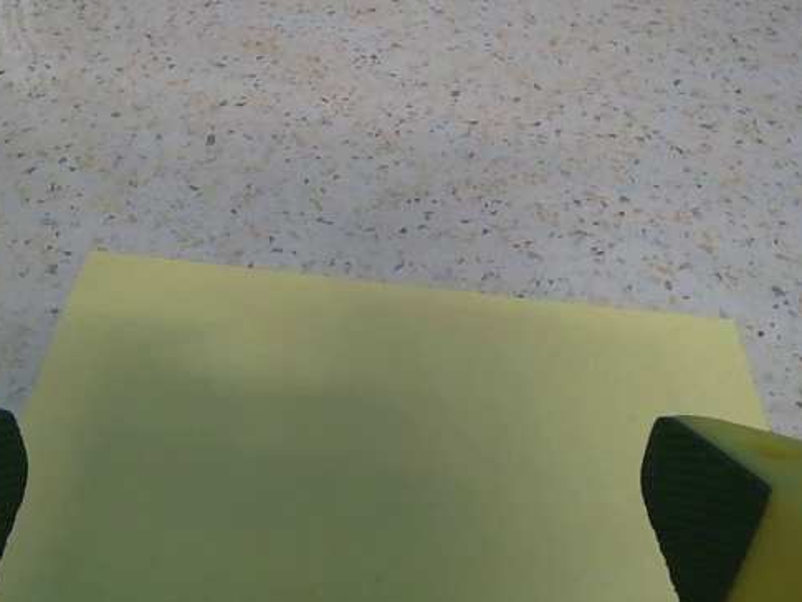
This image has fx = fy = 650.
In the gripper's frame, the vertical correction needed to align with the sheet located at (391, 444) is 5.6 centimetres down.
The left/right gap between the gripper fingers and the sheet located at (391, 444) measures 1.5 centimetres to the right.
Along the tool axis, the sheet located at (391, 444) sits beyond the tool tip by 5.3 centimetres.
